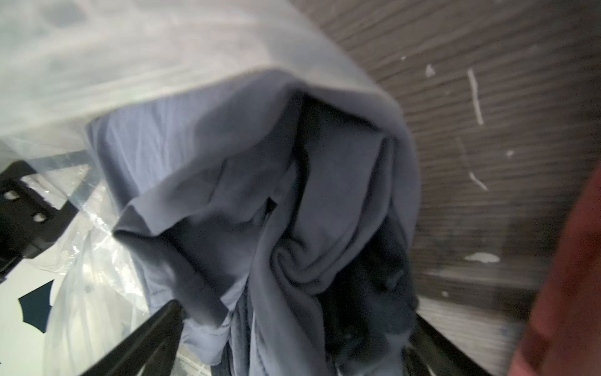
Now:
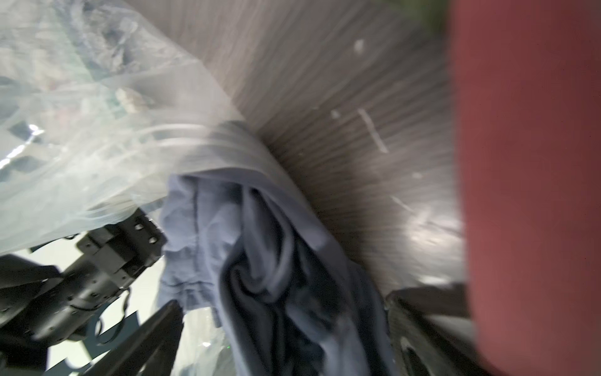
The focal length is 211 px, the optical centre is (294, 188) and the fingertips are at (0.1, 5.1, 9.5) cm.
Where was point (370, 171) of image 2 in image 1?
[452, 144]
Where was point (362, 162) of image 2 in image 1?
[444, 132]
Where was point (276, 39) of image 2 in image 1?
out of view
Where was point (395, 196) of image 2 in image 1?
[473, 173]
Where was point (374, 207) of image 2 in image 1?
[440, 183]
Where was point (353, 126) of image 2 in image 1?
[450, 88]
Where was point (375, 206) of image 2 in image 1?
[442, 181]
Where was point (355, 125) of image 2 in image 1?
[452, 88]
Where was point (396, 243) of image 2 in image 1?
[450, 221]
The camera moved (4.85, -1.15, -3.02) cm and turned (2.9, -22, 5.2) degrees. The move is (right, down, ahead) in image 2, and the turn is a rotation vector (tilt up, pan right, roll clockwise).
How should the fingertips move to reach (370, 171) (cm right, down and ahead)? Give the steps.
Same point in image 1: (452, 144)
Lens distortion: small
Corrected for the turn = (452, 144) rotated by (-2.9, 22, -5.2) degrees = (629, 109)
Shift in x = 629 - 370 = 259 px
Pixels from centre = 629 - 294 = 335 px
Depth = (focal length * move right - pixels from centre * move ahead) / shift = (211 * 4.85 - 335 * (-3.02)) / 259 = (1023.35 - (-1011.7)) / 259 = 2035.05 / 259 = 7.9 cm
Right of the camera = (x - centre x) * depth / focal length = (370 - 294) * 7.9 / 211 = 2.8 cm
Down from the camera = (y - centre y) * depth / focal length = (171 - 188) * 7.9 / 211 = -0.6 cm
From the fingertips = (right, down, depth) - fingertips = (2.8, -0.6, 7.9) - (0.1, 5.1, 9.5) = (2.7, -5.7, -1.6) cm
Would closing now pinch that exact spot? no
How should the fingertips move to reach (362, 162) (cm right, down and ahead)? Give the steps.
Same point in image 1: (444, 132)
Lens distortion: small
Corrected for the turn = (444, 132) rotated by (-2.9, 22, -5.2) degrees = (608, 94)
Shift in x = 608 - 362 = 246 px
Pixels from centre = 608 - 294 = 314 px
Depth = (focal length * move right - pixels from centre * move ahead) / shift = (211 * 4.85 - 314 * (-3.02)) / 246 = (1023.35 - (-948.28)) / 246 = 1971.63 / 246 = 8.0 cm
Right of the camera = (x - centre x) * depth / focal length = (362 - 294) * 8.0 / 211 = 2.6 cm
Down from the camera = (y - centre y) * depth / focal length = (162 - 188) * 8.0 / 211 = -1.0 cm
From the fingertips = (right, down, depth) - fingertips = (2.6, -1.0, 8.0) - (0.1, 5.1, 9.5) = (2.5, -6.1, -1.5) cm
Would closing now pinch that exact spot? no
